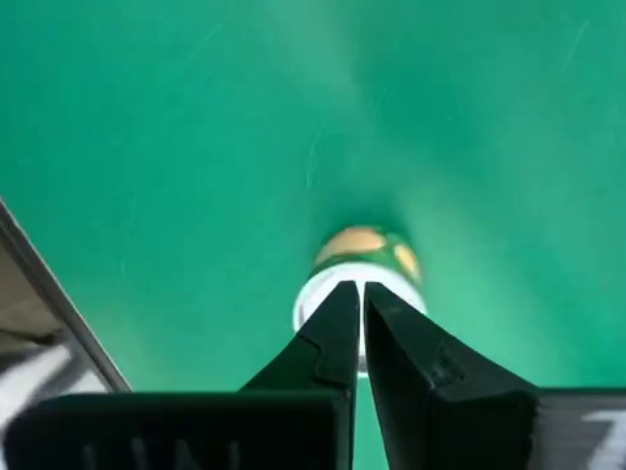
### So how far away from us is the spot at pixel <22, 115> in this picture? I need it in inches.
11.4 inches

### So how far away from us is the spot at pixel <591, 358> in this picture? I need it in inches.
10.1 inches

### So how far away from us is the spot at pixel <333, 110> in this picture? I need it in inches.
9.6 inches

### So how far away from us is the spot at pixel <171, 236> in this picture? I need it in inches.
11.5 inches

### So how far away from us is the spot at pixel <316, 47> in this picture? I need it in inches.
9.3 inches

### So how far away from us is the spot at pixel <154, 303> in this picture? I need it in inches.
12.2 inches

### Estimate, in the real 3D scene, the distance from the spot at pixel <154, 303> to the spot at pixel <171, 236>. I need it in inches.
2.2 inches

